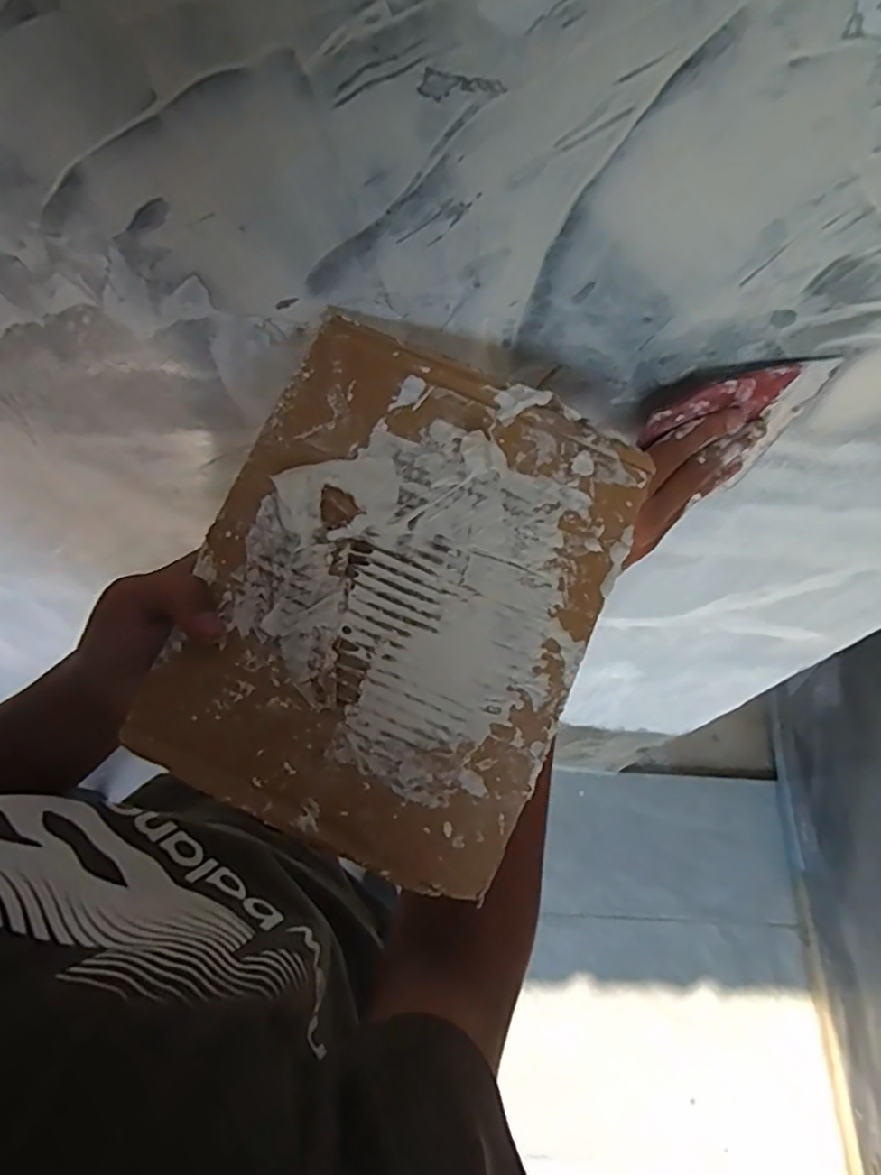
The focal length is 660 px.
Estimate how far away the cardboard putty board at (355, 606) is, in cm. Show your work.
Endpoints: (527, 385), (325, 849)
Actual size ≈ 24.6 cm
Apparent size = √((527 - 325)² + (849 - 385)²) = 506 px
Depth = focal length × actual size / apparent size = 660 × 24.6 / 506 = 32.1 cm
